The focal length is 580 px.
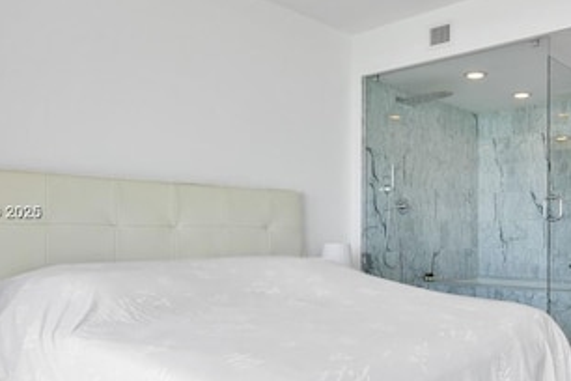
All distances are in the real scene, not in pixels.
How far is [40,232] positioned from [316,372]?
196 centimetres

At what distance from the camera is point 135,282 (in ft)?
9.00

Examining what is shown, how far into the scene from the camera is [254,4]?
4262 millimetres

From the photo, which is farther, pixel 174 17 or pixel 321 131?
pixel 321 131

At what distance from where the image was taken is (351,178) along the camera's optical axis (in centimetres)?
484

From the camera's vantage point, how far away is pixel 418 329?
2.30 metres

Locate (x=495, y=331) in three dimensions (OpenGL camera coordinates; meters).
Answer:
(0.90, -0.60, -2.35)

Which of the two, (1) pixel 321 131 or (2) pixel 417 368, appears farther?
(1) pixel 321 131

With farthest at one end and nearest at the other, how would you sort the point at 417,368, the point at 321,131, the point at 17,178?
the point at 321,131 → the point at 17,178 → the point at 417,368

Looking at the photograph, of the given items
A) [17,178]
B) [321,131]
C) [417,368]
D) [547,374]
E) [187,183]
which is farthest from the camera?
[321,131]

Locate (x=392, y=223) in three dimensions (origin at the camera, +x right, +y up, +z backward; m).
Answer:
(0.91, -0.28, -4.82)

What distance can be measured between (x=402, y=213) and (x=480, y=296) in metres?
0.96

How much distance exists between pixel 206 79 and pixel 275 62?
63 centimetres

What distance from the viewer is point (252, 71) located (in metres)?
4.24

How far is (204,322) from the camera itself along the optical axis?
2.50 m

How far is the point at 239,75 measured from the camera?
4.16 m

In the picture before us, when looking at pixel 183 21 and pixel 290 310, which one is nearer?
pixel 290 310

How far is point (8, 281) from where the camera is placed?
9.72 feet

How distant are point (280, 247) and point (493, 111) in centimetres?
244

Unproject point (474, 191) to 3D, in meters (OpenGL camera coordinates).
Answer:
(1.83, -0.01, -5.39)

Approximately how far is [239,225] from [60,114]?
3.88 feet

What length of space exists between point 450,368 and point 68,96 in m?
2.50

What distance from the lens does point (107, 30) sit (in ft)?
11.7
